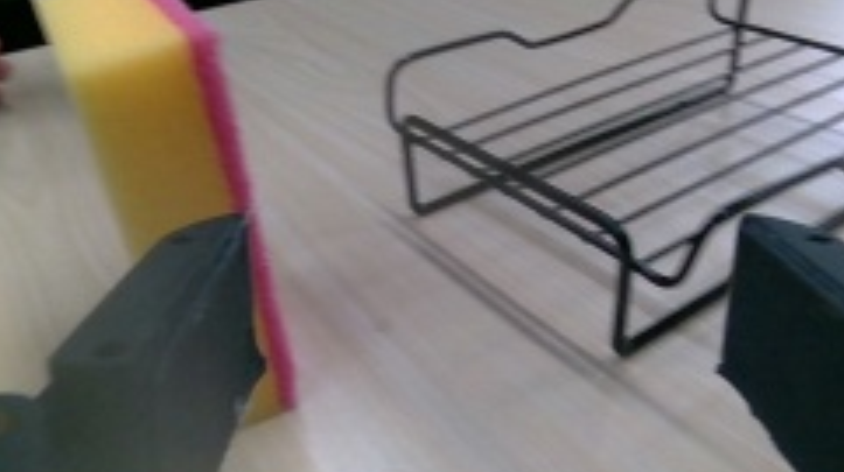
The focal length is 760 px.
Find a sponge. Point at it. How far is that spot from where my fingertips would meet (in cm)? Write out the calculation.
Where the fingertips would meet: pixel (486, 260), depth ≈ 11.2 cm
Sponge: pixel (141, 131), depth ≈ 15.8 cm
Ahead = object depth - fingertip depth = 15.8 - 11.2 = 4.6 cm
Right of the fingertips ≈ -6.8 cm
Down from the fingertips ≈ -2.4 cm
Straight-line distance = sqrt(ahead^2 + right^2 + down^2) = sqrt(4.6^2 + (-6.8)^2 + (-2.4)^2) = 8.6 cm
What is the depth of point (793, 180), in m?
0.258
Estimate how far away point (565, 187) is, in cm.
31.0
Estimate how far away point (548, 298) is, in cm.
24.9
